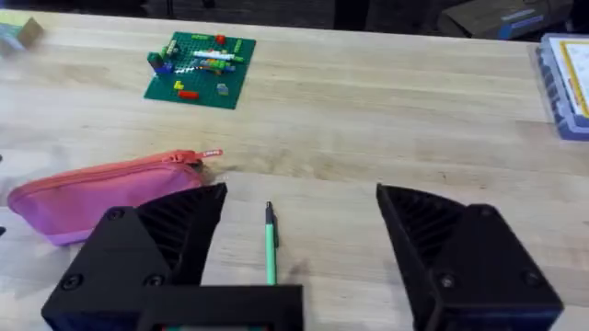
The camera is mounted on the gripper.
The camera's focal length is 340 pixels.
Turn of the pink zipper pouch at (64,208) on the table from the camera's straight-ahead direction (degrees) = 78
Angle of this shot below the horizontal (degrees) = 63
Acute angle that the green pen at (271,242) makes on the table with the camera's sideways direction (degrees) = 88
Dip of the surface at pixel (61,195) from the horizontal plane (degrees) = 59
